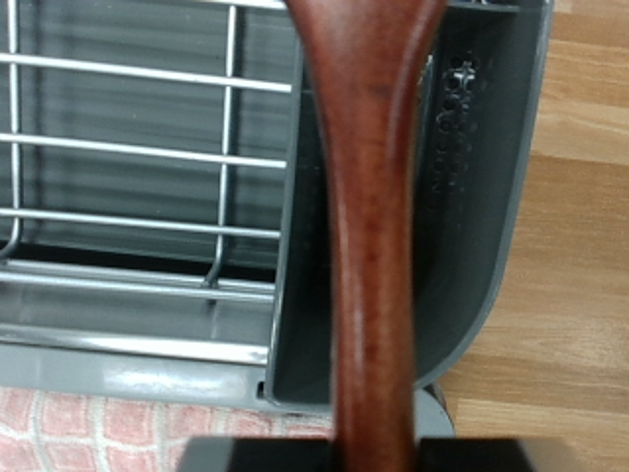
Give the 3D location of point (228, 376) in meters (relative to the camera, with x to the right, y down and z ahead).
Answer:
(-0.031, 0.046, 0.194)

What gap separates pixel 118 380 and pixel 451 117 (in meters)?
0.151

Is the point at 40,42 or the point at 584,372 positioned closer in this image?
the point at 40,42

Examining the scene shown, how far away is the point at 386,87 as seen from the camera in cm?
8.7

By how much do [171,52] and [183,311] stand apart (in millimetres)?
110

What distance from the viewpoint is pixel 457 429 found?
334 mm

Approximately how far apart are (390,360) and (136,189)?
0.206 meters

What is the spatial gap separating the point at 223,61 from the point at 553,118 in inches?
6.22

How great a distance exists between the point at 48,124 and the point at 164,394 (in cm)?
13.5

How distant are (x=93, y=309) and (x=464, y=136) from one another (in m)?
0.138

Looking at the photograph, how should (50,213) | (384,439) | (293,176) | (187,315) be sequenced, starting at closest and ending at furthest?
(384,439) → (293,176) → (187,315) → (50,213)

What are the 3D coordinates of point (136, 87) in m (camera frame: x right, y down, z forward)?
(-0.079, -0.062, 0.256)

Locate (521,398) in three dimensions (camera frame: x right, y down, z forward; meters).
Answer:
(0.107, 0.088, 0.329)

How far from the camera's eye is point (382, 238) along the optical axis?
86 millimetres

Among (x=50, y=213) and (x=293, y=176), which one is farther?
(x=50, y=213)

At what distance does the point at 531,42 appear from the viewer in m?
0.135

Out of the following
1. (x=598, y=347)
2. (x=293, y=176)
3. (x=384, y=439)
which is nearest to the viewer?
(x=384, y=439)

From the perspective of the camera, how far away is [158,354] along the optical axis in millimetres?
192

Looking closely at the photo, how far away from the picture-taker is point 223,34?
249 millimetres

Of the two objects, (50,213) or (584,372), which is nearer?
(50,213)

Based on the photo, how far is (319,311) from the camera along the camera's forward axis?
21.6 centimetres

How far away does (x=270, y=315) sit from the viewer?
0.726ft

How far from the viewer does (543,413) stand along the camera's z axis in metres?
0.331
